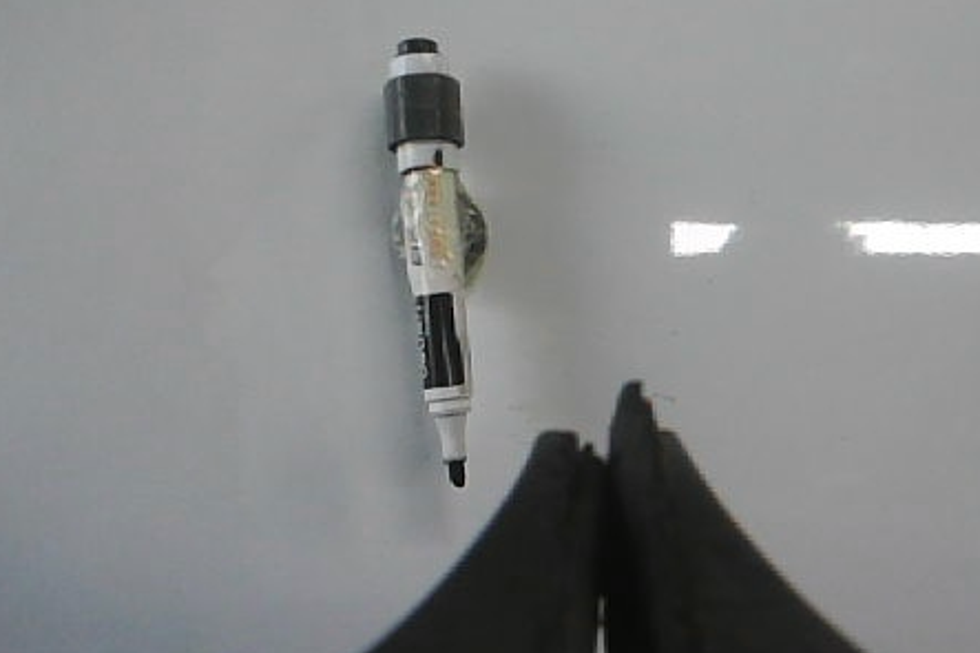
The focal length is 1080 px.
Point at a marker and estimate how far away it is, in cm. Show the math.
Position in the image: (421, 105)
Edges: (417, 38), (454, 483)
Size in the image = √((454 - 417)² + (483 - 38)²) = 447 px
Physical size ≈ 13.9 cm
Distance from the camera = focal length × physical size / size in the image = 1080 × 13.9 / 447 = 33.6 cm
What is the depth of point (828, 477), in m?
0.353
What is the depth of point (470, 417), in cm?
35.6
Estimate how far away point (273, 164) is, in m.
0.364
